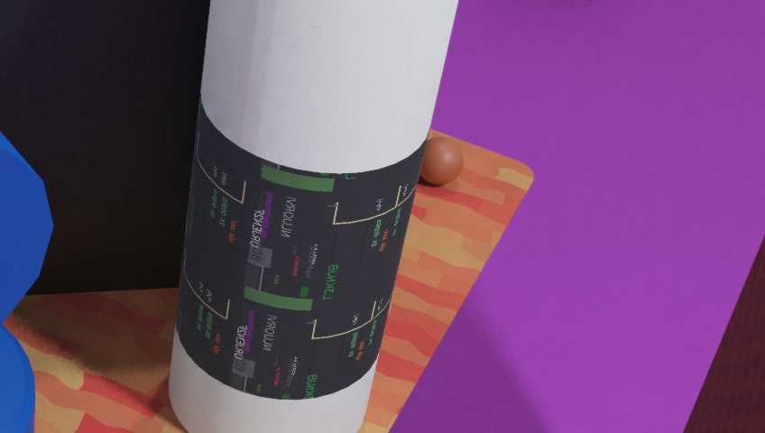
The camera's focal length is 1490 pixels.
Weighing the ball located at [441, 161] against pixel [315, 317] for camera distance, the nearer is pixel [315, 317].
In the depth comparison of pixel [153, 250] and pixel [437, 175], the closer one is pixel [153, 250].
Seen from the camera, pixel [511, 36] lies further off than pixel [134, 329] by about 180.0 centimetres.
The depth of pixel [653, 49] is 252.4 centimetres.
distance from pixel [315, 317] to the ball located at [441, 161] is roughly 22.9 centimetres
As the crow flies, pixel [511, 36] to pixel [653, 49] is 25.0 centimetres.
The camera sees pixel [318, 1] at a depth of 49.1 centimetres.
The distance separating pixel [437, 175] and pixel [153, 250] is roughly 17.4 centimetres.
